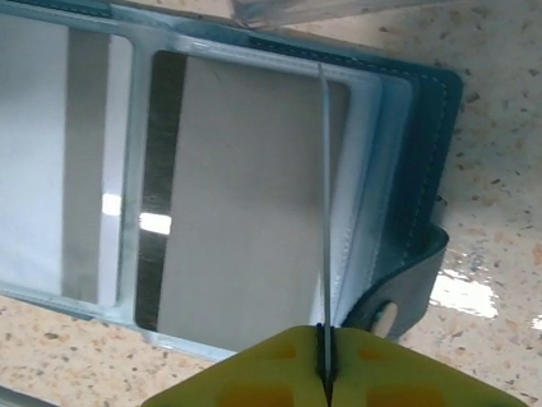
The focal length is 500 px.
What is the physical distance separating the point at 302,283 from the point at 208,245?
0.029m

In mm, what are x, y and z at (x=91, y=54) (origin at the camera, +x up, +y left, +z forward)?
(42, 50, 142)

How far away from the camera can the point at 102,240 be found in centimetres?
16.0

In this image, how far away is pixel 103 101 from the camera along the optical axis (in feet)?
0.476

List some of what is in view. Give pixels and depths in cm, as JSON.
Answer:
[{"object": "credit card", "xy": [324, 190], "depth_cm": 13.1}]

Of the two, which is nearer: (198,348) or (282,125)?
(282,125)

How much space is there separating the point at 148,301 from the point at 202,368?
0.034 metres

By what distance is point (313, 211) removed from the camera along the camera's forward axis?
0.136 meters

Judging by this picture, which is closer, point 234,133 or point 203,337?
point 234,133

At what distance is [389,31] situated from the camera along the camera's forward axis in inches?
4.89

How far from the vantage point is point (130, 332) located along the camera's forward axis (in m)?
0.183

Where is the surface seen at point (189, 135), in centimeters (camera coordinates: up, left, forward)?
(1.9, 2.2, 14.0)

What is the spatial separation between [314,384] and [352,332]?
18mm

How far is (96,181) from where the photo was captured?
15.4cm

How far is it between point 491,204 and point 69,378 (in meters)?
0.164

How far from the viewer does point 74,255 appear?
0.165 meters

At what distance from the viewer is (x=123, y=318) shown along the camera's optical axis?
6.59 inches

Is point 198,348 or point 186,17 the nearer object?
point 186,17
